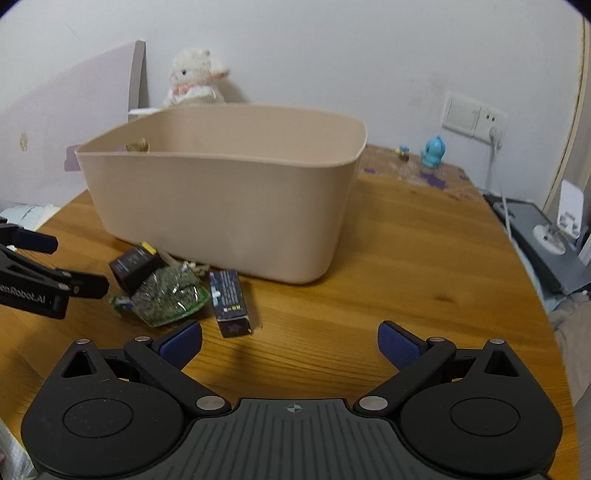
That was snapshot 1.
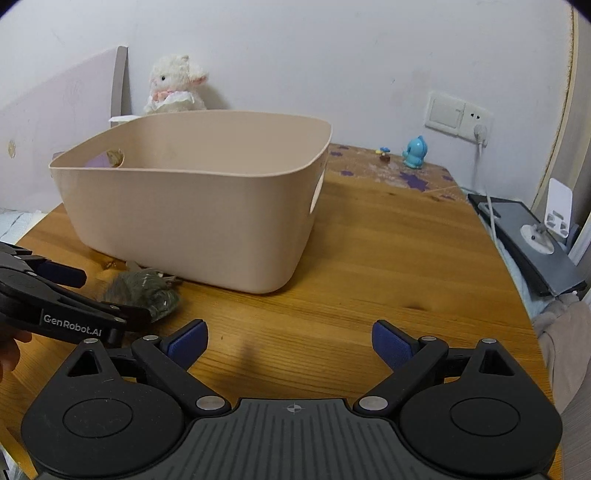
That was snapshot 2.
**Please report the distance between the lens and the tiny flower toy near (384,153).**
549 mm.

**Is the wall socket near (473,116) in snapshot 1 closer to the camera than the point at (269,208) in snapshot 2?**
No.

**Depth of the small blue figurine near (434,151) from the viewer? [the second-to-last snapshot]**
510 mm.

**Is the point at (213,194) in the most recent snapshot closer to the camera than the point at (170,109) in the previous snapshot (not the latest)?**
Yes.

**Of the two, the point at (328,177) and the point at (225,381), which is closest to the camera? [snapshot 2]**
The point at (225,381).

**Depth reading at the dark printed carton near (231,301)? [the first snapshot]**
203 mm.

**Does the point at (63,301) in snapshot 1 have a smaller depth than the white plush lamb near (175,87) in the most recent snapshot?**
Yes.

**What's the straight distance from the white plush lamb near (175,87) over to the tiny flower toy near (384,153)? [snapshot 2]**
489 mm.

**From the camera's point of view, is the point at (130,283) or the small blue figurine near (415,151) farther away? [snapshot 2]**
The small blue figurine near (415,151).

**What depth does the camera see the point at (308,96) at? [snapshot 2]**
558 mm.

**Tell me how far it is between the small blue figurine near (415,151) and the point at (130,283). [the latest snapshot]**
561 mm.

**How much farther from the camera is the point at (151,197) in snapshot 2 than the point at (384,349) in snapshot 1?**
55 mm.

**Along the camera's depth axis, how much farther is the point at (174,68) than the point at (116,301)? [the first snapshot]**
269 mm.

